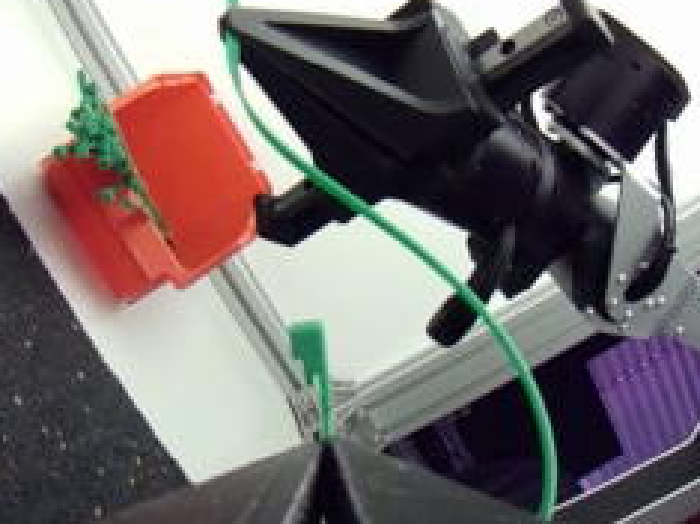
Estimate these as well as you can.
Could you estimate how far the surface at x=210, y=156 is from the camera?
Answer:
about 65.4 centimeters
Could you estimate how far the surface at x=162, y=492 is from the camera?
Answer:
about 39.8 centimeters
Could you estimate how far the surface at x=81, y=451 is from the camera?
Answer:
about 34.3 centimeters
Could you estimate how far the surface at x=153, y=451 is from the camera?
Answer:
about 41.7 centimeters
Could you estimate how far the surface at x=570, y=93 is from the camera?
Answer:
about 28.8 centimeters
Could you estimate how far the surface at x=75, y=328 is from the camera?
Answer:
about 40.4 centimeters
